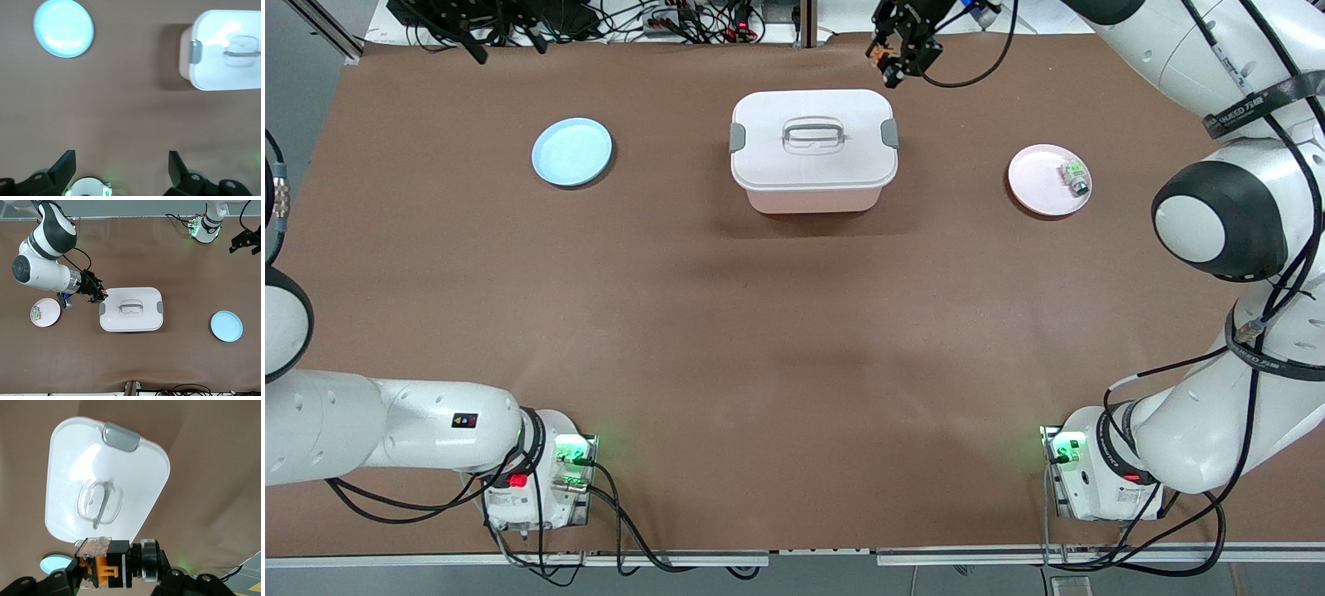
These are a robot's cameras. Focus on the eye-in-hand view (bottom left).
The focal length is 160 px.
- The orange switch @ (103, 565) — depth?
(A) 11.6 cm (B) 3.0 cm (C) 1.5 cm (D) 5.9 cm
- A
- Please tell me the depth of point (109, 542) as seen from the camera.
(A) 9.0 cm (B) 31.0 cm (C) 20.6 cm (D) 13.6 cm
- D
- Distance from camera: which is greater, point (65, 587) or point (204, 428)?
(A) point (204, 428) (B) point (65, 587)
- A
